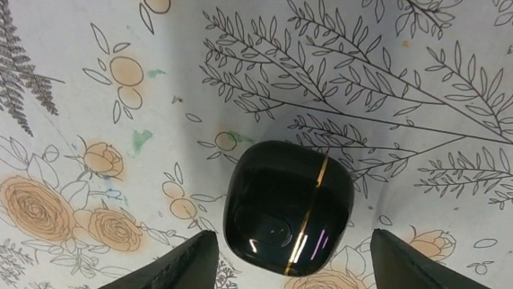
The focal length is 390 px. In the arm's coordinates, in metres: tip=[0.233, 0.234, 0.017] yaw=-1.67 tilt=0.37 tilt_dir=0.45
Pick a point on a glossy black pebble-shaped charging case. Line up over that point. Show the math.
Glossy black pebble-shaped charging case: at (288, 209)
Where the gripper would land: (293, 238)
Error right in the image: about 0.001 m
Error up in the image: about 0.022 m
Image right, in the arm's axes = (cos(yaw), sin(yaw)) = (cos(-1.67), sin(-1.67)) = (-0.099, -0.995)
Image up, in the arm's axes = (-sin(yaw), cos(yaw)) = (0.995, -0.099)
Move = error right * image right + error up * image up = 0.001 * (-0.099, -0.995) + 0.022 * (0.995, -0.099) = (0.022, -0.003) m
New position = tip + move = (0.233, 0.234) + (0.022, -0.003) = (0.255, 0.231) m
Distance to move = sqrt(0.022^2 + (-0.003)^2) = 0.022 m
Lined up already (within 0.02 m)? 0.022 >= 0.02, so no
